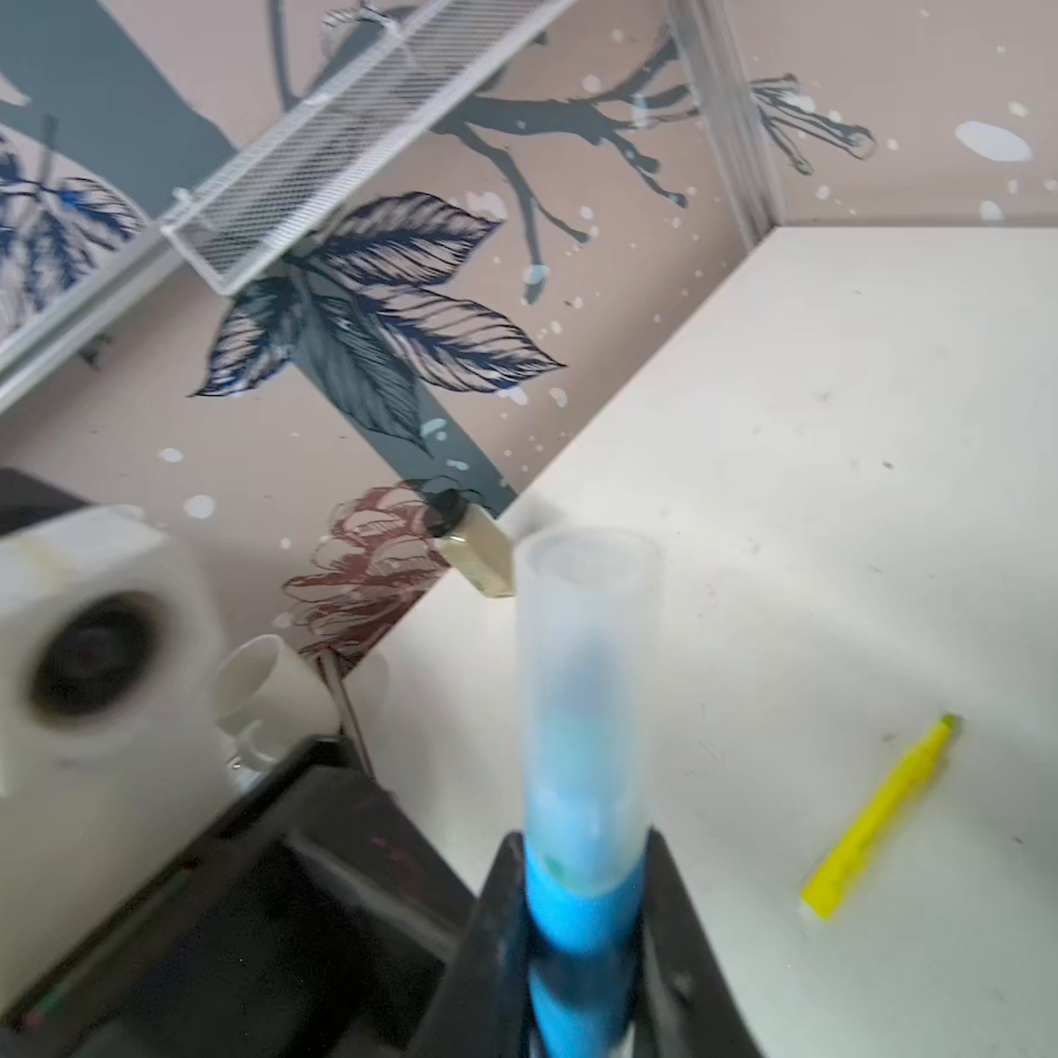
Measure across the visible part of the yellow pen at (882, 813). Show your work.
Physical size: about 11.8 cm
Endpoints: (812, 909), (954, 717)
Size in pixels = sqrt((954 - 812)^2 + (909 - 717)^2) = 239 px
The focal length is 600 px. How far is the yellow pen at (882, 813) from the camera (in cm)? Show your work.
Distance = focal length * physical size / size in pixels = 600 * 11.8 / 239 = 29.6 cm
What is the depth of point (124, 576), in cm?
9.5
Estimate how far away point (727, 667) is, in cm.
40.5
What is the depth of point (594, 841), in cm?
6.7
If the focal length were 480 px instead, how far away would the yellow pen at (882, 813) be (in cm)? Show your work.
Distance = focal length * physical size / size in pixels = 480 * 11.8 / 239 = 23.7 cm
